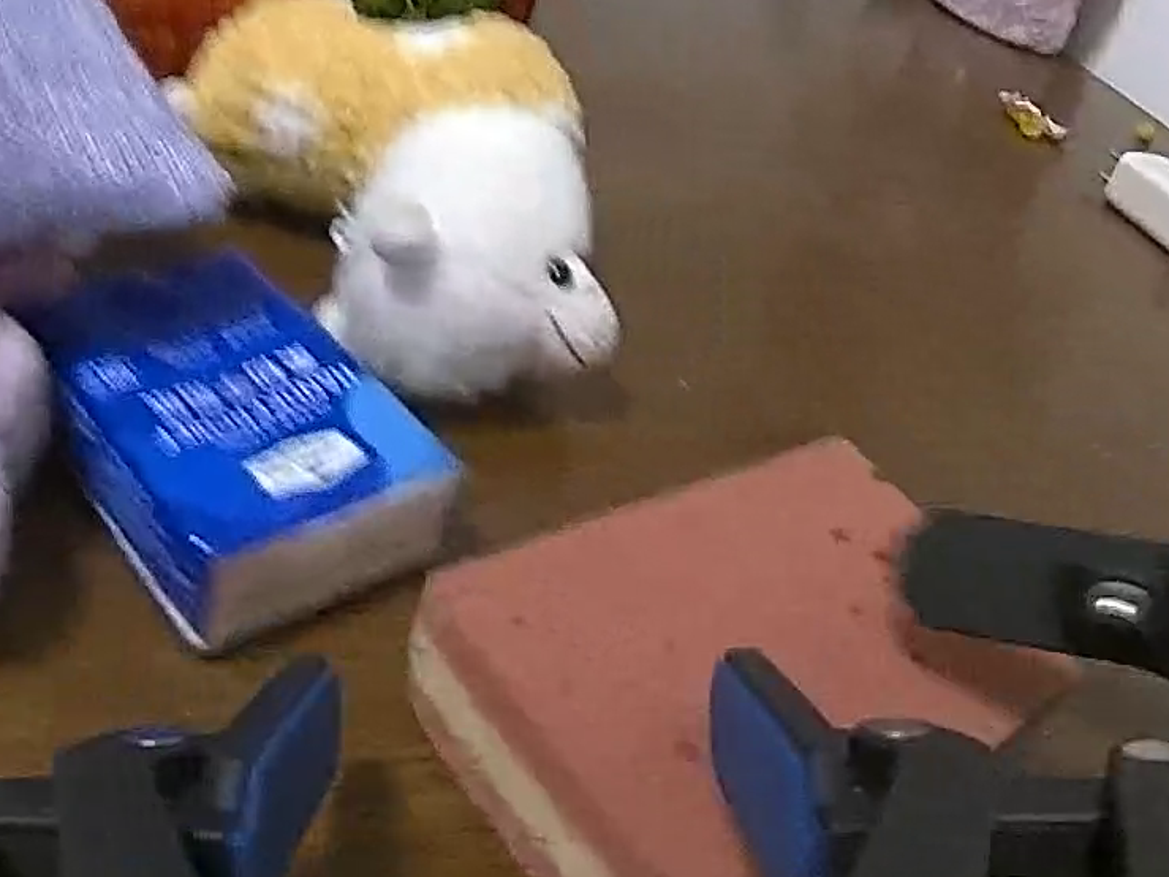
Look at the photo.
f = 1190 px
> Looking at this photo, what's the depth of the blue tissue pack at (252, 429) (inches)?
Approx. 7.9 in
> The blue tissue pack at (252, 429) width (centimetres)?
Approx. 5.6 cm
